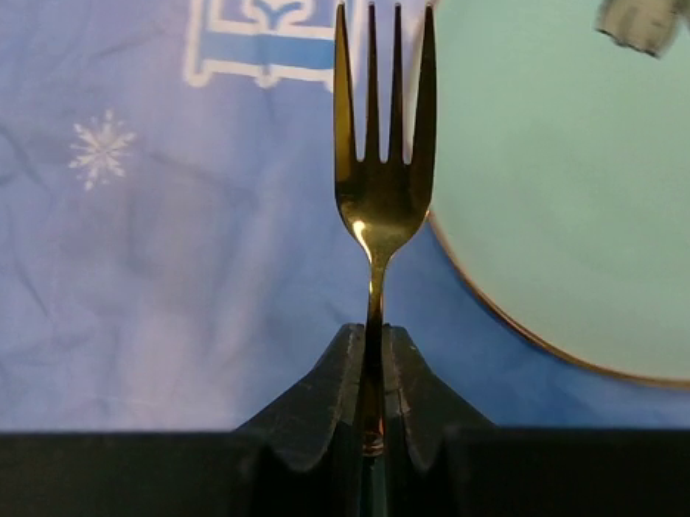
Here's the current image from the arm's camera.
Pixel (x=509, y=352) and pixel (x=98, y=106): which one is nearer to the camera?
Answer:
Going with pixel (x=509, y=352).
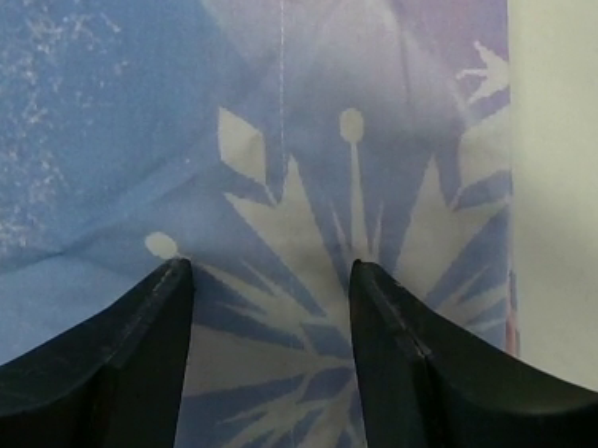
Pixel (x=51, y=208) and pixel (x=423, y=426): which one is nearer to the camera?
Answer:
Going with pixel (x=423, y=426).
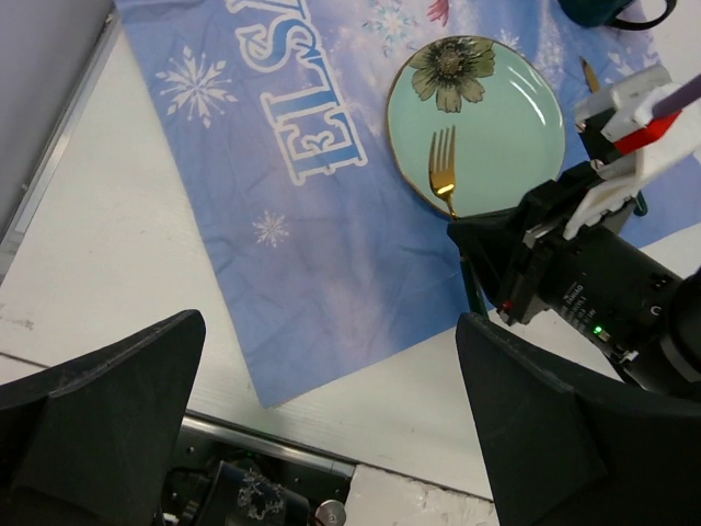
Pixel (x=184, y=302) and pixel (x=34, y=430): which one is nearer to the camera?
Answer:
Going with pixel (x=34, y=430).
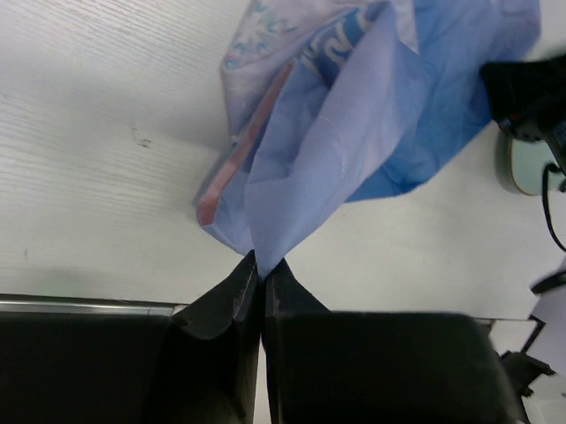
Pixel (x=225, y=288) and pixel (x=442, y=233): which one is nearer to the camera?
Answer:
Going with pixel (x=225, y=288).
